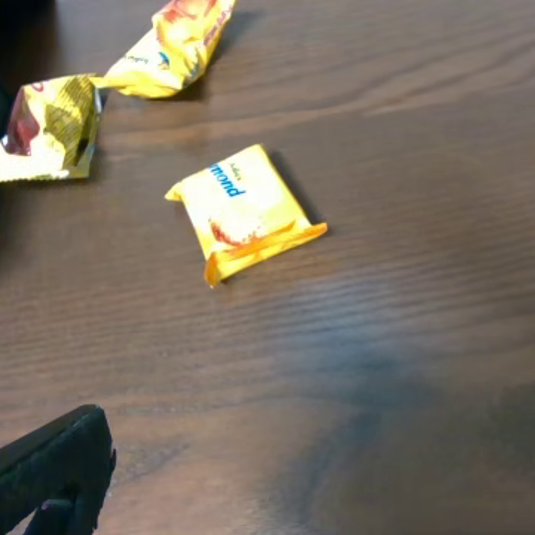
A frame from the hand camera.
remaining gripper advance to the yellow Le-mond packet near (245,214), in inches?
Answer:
roughly 6 in
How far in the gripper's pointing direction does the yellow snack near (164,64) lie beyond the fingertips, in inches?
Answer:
roughly 10 in
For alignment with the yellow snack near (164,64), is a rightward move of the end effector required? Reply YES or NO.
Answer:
NO
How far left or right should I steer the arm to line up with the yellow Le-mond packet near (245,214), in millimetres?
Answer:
left 44 mm
